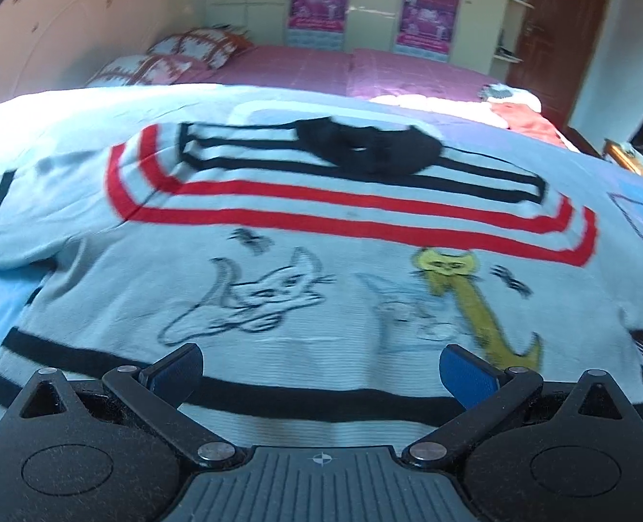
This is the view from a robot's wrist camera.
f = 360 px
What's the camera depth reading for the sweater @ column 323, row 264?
about 9.3 inches
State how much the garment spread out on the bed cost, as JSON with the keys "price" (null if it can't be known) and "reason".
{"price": null, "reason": "The photo shows no price for the garment, so its cost can't be told."}
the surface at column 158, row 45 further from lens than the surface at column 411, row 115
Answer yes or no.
yes
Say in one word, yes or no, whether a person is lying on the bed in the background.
No
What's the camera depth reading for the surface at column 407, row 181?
about 12.6 inches
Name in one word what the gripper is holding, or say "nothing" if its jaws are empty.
Nothing
